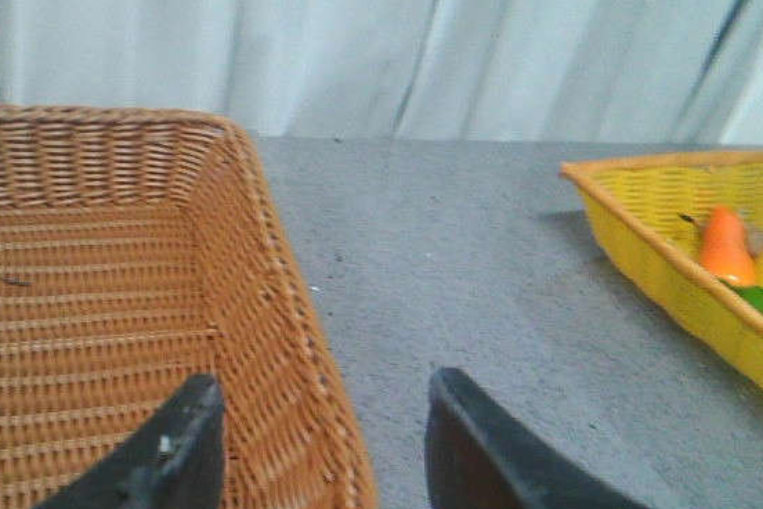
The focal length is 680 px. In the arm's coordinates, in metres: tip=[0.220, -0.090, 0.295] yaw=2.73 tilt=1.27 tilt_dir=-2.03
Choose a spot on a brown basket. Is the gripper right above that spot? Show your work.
Brown basket: pixel (82, 257)
Spot straight below the gripper: below the picture
Gap right in the picture ≈ -0.110 m
Gap up in the picture ≈ 0.249 m
Picture right, in the arm's axes = (cos(yaw), sin(yaw)) = (cos(2.73), sin(2.73)) = (-0.916, 0.400)
Picture up, in the arm's axes = (-sin(yaw), cos(yaw)) = (-0.400, -0.916)
Move = gap right · picture right + gap up · picture up = -0.110 · (-0.916, 0.400) + 0.249 · (-0.400, -0.916) = (0.001, -0.272) m
Target = tip + move = (0.220, -0.090) + (0.001, -0.272) = (0.221, -0.362) m
Distance to move = √(0.001² + (-0.272)²) = 0.272 m
Lined up (within 0.02 m)? 0.272 ≥ 0.02, so no
